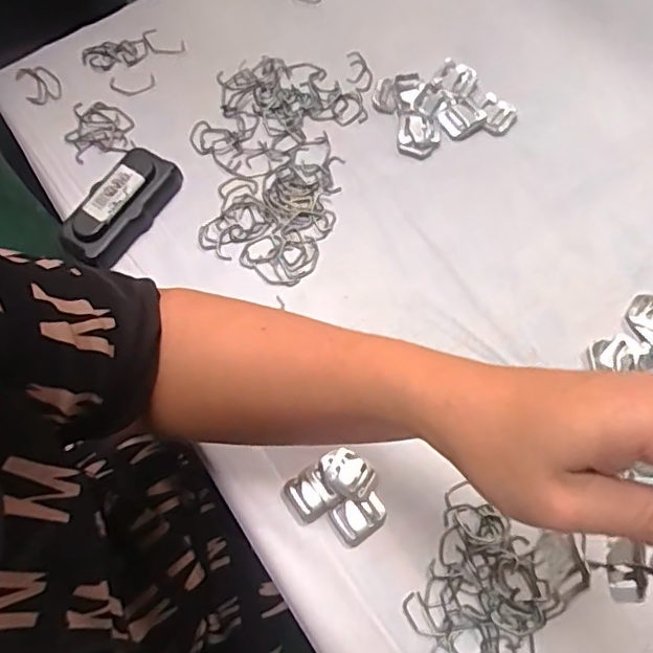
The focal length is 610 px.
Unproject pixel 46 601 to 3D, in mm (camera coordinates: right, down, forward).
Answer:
(-129, 127, 281)

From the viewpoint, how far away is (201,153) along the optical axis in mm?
522

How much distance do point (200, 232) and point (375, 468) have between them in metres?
0.23

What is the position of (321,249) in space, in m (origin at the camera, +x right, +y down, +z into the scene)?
(-0.004, -0.062, 0.491)

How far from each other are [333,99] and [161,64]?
0.533 ft

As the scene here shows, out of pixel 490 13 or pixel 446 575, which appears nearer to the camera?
pixel 446 575

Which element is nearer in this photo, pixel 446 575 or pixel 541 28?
pixel 446 575

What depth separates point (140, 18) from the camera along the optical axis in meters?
0.58

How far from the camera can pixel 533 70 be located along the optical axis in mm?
545

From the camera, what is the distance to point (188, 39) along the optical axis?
1.839 feet

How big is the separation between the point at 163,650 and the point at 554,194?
45.2 cm

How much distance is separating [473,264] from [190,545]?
30.9 centimetres

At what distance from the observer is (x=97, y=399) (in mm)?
288

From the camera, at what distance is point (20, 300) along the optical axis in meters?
0.25

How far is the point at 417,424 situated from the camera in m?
0.25

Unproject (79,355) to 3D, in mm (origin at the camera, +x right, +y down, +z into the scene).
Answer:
(-110, 13, 272)

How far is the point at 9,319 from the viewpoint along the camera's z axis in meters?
0.24

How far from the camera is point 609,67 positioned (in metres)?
0.55

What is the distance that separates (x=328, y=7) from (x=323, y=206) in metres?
0.22

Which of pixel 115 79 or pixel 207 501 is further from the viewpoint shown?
pixel 115 79

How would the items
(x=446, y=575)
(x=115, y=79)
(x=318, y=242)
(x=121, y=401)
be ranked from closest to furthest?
1. (x=121, y=401)
2. (x=446, y=575)
3. (x=318, y=242)
4. (x=115, y=79)

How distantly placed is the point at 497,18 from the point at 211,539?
52.7 centimetres

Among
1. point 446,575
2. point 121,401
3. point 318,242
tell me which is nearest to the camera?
point 121,401
